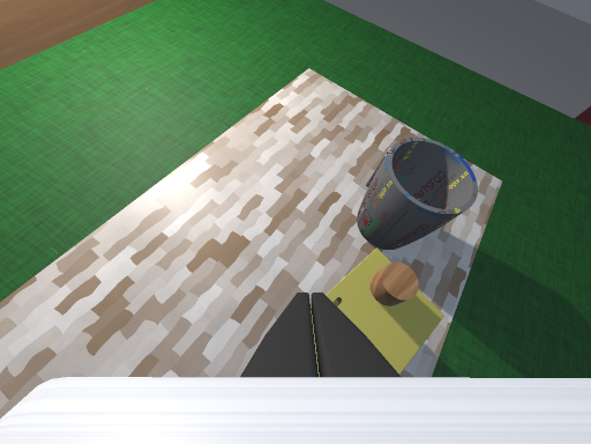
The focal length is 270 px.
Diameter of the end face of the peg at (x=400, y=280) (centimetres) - 3 cm
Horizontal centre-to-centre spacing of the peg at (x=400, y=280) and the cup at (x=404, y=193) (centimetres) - 11 cm
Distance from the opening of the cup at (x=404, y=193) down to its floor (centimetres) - 9 cm
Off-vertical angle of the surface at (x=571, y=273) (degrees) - 90 deg
